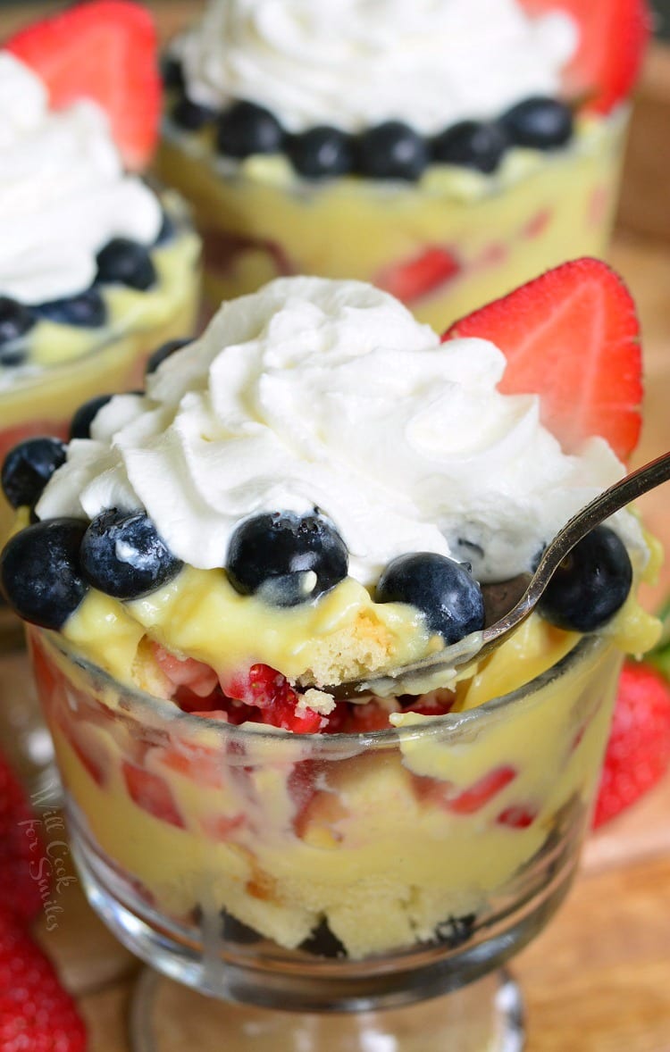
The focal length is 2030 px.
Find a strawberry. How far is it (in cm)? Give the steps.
Position in the image: (569, 352)
Opposite edges: (525, 287), (634, 446)
Apparent size = √((634 - 525)² + (446 - 287)²) = 193 px
Physical size ≈ 2.7 cm
Depth = focal length × physical size / apparent size = 2030 × 2.7 / 193 = 28.4 cm
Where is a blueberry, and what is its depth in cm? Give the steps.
Position in the image: (286, 557)
Opposite edges: (227, 559), (347, 555)
Apparent size = √((347 - 227)² + (559 - 555)²) = 120 px
Physical size ≈ 1.5 cm
Depth = focal length × physical size / apparent size = 2030 × 1.5 / 120 = 25.4 cm
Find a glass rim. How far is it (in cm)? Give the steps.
Position in the image: (338, 738)
Opposite edges: (30, 630), (611, 646)
Apparent size = √((611 - 30)² + (646 - 630)²) = 581 px
Physical size ≈ 7.1 cm
Depth = focal length × physical size / apparent size = 2030 × 7.1 / 581 = 24.8 cm
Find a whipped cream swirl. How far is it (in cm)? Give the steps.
Position in the image: (336, 438)
Opposite edges: (96, 421), (622, 467)
Apparent size = √((622 - 96)² + (467 - 421)²) = 528 px
Physical size ≈ 7.0 cm
Depth = focal length × physical size / apparent size = 2030 × 7.0 / 528 = 26.9 cm
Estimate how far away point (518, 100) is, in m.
0.426
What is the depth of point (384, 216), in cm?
41.6
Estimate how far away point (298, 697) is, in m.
0.251
